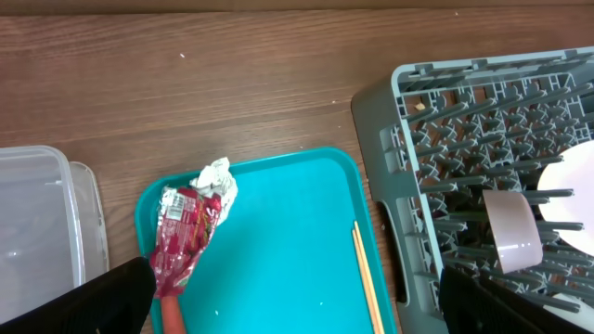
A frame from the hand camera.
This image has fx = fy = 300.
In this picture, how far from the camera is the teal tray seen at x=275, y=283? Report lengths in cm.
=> 41 cm
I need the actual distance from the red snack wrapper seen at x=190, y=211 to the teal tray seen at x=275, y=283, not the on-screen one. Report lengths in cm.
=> 15 cm
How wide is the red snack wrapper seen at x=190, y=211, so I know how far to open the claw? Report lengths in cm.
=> 6 cm
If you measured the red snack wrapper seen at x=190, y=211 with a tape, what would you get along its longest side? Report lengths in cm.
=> 13 cm
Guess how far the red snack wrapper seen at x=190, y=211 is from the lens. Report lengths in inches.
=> 14 in
